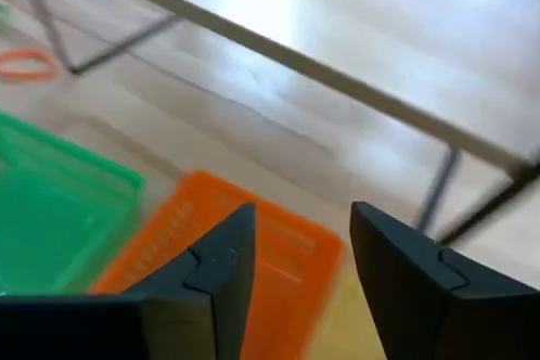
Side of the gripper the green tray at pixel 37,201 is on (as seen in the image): left
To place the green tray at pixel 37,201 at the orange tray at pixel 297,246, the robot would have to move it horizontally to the right in the image.
